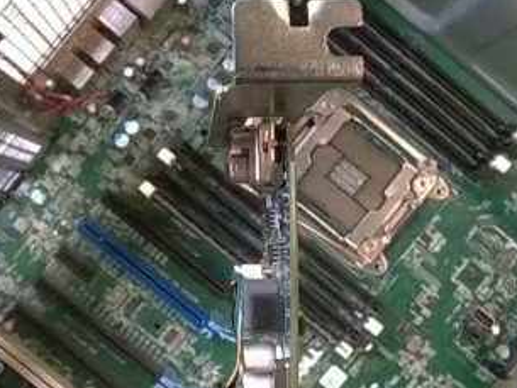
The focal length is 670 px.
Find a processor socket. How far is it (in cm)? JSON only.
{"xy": [365, 175], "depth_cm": 37.9}
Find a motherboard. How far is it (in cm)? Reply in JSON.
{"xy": [97, 283], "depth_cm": 38.1}
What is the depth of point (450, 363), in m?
0.385
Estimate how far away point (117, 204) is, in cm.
37.4
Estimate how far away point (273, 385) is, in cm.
15.8
